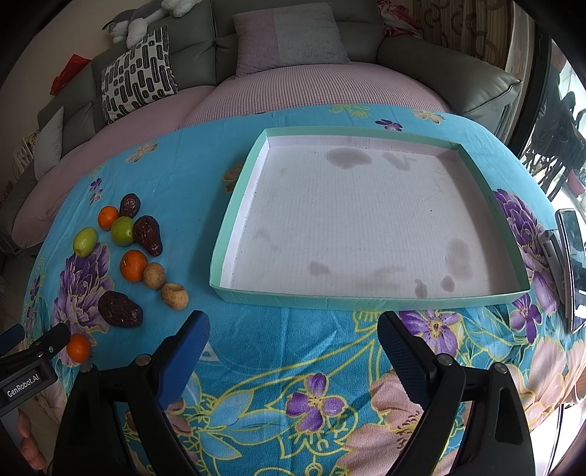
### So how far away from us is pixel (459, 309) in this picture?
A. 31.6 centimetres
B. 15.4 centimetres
B. 15.4 centimetres

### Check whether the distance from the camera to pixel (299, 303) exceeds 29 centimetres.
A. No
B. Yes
A. No

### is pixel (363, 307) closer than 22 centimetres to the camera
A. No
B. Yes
B. Yes

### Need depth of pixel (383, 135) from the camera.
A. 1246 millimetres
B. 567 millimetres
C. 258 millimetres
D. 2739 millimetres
C. 258 millimetres

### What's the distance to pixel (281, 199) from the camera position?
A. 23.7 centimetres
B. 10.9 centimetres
A. 23.7 centimetres

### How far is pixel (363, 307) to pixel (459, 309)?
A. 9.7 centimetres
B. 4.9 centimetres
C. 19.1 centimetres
A. 9.7 centimetres

